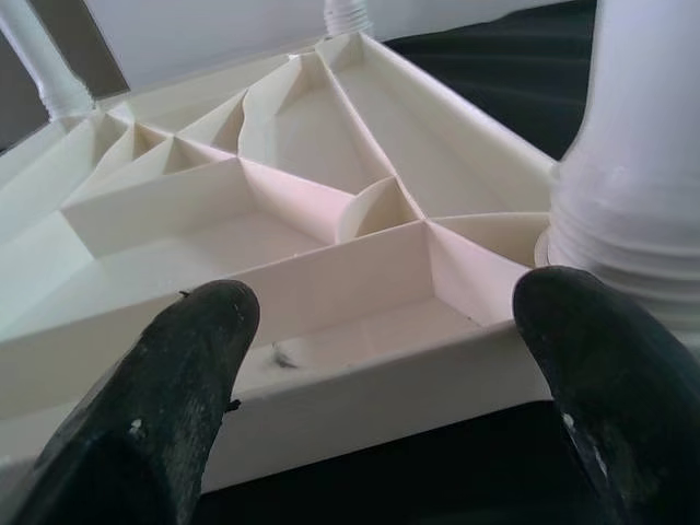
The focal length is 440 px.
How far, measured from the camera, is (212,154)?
25.1cm

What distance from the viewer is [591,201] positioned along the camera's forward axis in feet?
0.306

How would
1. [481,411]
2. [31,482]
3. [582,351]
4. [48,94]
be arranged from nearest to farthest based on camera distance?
[31,482], [582,351], [481,411], [48,94]

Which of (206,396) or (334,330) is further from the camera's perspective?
(334,330)

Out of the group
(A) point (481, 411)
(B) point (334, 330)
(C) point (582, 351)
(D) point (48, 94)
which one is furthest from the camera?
(D) point (48, 94)

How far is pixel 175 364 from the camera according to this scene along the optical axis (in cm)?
6.6

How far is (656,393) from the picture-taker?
0.197ft

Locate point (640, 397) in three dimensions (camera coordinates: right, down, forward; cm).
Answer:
(4.1, 2.0, 6.1)

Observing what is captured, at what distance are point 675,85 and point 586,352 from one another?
0.047 metres

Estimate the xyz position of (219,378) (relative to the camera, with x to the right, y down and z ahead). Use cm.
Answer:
(-2.2, 2.2, 7.7)

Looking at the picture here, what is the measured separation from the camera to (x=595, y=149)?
9.1 cm

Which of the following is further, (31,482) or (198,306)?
(198,306)

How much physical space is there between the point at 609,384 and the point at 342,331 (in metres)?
0.092

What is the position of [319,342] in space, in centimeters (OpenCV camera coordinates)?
(-0.9, 2.9, 14.7)

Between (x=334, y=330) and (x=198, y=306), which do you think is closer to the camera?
(x=198, y=306)

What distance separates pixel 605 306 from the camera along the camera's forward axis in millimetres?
73

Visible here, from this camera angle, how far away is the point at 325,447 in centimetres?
10.9

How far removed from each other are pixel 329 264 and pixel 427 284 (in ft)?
0.116

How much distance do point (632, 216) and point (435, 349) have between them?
0.047 meters

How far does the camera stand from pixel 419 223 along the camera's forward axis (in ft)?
0.446

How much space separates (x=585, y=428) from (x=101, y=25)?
2.082 ft

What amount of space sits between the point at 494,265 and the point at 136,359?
0.091 m

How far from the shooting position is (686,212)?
0.082m
